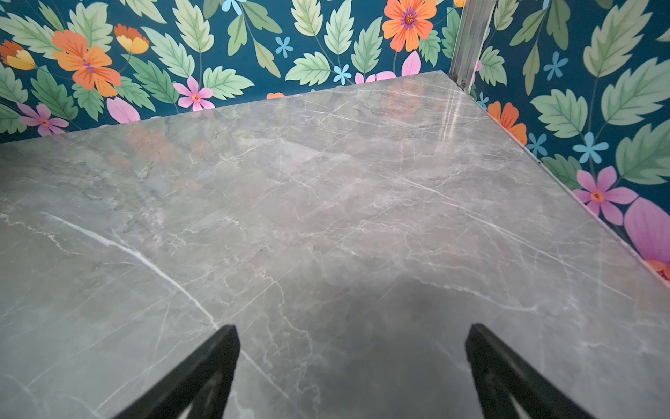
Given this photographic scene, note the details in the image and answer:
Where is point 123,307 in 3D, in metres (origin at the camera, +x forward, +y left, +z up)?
(0.190, 0.179, -0.078)

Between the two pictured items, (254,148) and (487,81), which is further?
(487,81)

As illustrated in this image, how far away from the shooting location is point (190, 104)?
15.45 inches

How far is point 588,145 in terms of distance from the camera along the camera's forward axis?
10.63 inches

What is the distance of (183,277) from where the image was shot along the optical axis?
8.01 inches

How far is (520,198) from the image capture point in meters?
0.231

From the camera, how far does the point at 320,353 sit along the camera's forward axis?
6.31 inches

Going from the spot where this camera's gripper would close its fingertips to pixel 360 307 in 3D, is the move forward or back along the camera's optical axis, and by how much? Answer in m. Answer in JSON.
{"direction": "forward", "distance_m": 0.082}

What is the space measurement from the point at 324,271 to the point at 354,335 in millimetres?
51

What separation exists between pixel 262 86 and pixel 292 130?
0.385ft

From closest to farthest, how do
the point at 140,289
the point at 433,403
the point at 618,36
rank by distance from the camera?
the point at 433,403
the point at 140,289
the point at 618,36

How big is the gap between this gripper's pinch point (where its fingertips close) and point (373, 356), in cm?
7.8

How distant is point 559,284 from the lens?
17.7 cm

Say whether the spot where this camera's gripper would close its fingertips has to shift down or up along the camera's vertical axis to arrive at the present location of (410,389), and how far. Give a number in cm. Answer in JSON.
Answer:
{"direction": "down", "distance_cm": 5.6}

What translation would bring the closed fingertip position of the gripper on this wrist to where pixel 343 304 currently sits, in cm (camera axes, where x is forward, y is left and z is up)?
(8.4, 0.1, -2.1)

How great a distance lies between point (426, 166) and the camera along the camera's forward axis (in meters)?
0.268

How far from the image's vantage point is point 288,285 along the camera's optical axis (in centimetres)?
19.2

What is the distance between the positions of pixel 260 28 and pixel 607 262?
0.459 meters

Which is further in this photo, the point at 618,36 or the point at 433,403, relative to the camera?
the point at 618,36

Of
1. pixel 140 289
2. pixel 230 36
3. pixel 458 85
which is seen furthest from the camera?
pixel 458 85

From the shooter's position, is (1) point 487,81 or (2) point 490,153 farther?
(1) point 487,81

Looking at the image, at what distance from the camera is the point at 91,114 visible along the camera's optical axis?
38.0cm

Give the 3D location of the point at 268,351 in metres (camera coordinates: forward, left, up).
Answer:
(0.163, 0.053, -0.096)

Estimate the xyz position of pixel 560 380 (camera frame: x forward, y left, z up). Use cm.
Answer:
(14.2, -13.1, -10.0)

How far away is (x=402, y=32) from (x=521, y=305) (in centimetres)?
37.9

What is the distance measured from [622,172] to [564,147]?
0.064m

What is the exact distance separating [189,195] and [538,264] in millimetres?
345
